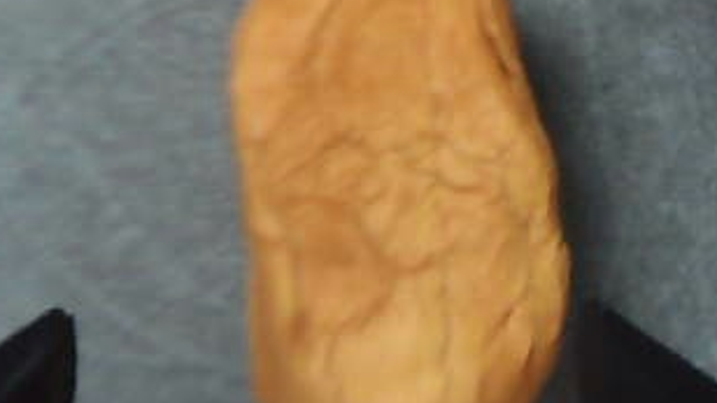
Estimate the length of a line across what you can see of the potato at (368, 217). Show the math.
Real span ~ 4.5 cm
Endpoints: (246, 227), (554, 204)
Span in pixels = sqrt((554 - 246)**2 + (227 - 204)**2) = 309 px
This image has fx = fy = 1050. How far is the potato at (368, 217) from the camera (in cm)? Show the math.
Distance from the camera = focal length * real span / span in pixels = 1050 * 4.5 / 309 = 15.3 cm
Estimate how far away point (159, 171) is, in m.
0.20
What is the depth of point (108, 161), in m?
0.20
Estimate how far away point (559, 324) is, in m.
0.15
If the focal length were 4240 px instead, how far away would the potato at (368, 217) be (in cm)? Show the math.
Distance from the camera = focal length * real span / span in pixels = 4240 * 4.5 / 309 = 61.7 cm
